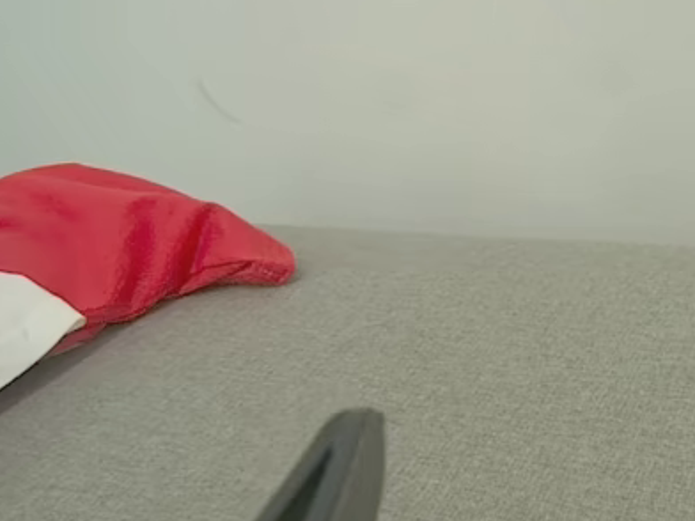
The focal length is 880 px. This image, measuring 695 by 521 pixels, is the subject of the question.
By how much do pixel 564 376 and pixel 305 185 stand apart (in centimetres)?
44.1

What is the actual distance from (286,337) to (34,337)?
10.3 cm

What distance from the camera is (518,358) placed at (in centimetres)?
32.2

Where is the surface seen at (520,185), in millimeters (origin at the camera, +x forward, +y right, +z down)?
(604, 118, -53)

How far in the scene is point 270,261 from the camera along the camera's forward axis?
0.432 meters

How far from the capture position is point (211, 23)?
2.250 feet

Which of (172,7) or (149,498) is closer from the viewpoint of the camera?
(149,498)

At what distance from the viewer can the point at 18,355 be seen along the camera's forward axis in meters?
0.399

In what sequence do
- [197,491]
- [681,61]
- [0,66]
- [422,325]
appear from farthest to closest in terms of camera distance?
[0,66] > [681,61] > [422,325] > [197,491]

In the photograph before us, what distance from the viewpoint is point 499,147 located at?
599mm

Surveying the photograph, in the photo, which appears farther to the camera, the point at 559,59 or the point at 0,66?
the point at 0,66

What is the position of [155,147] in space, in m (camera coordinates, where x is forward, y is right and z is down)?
(0.796, -0.151, -0.090)

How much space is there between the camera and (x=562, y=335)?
12.97 inches

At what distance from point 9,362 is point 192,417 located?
0.302 feet

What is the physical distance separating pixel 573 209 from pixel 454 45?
133mm

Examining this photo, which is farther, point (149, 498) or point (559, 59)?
point (559, 59)

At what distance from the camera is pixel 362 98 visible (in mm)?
644

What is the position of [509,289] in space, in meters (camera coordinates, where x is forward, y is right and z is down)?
(0.382, 0.070, 0.013)

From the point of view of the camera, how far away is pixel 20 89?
2.777ft

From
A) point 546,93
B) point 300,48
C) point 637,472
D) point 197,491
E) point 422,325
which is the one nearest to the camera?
point 637,472

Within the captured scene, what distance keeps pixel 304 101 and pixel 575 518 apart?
483 millimetres

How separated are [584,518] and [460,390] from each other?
0.272 ft

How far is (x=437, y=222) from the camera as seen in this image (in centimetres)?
66.3
